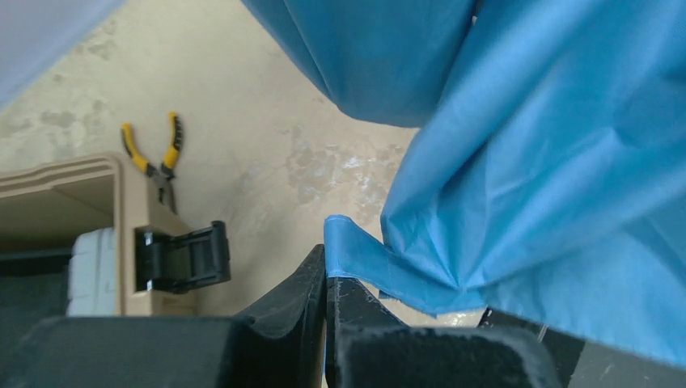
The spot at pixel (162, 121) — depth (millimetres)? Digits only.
491

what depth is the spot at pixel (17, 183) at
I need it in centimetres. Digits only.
28.0

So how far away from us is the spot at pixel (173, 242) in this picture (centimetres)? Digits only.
30.8

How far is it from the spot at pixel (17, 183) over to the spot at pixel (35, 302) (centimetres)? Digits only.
15.1

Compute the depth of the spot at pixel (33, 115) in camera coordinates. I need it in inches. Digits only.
19.2

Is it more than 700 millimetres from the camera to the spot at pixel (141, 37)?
no

